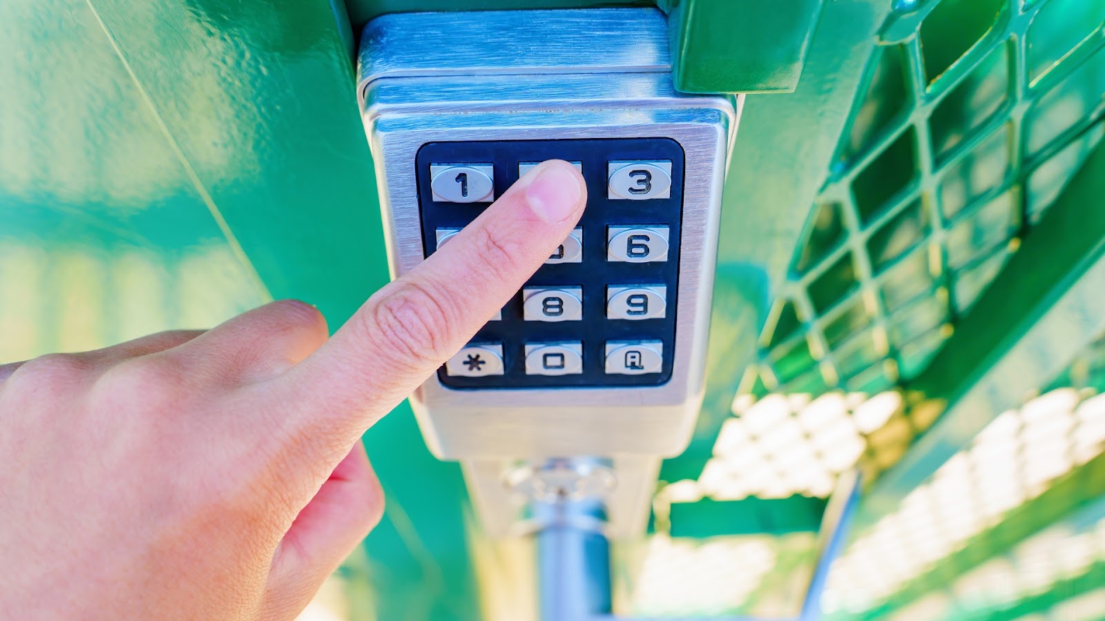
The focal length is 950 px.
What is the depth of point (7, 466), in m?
0.252
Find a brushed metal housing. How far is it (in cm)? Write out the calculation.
Pixel: (548, 106)
Edges: (508, 14), (637, 521)
Size in pixels = √((637 − 508)² + (521 − 14)²) = 523 px
Real size ≈ 13.2 cm
Distance = focal length × real size / size in pixels = 950 × 13.2 / 523 = 24.0 cm
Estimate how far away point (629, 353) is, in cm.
28.5
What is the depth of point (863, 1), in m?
0.245
